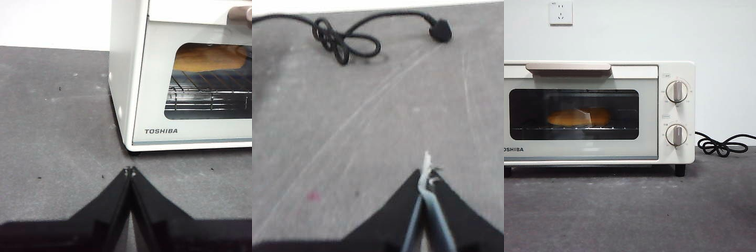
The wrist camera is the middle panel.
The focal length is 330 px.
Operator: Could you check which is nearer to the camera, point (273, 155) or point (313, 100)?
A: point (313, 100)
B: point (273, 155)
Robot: B: point (273, 155)
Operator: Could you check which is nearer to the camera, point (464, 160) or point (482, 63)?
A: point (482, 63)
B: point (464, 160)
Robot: B: point (464, 160)
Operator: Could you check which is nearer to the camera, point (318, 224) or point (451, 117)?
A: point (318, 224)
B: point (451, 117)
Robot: A: point (318, 224)
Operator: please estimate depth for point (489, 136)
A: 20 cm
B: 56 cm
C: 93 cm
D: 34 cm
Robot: D: 34 cm
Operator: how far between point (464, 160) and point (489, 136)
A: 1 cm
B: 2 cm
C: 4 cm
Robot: C: 4 cm
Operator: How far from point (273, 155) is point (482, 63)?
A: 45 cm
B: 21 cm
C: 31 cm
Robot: C: 31 cm
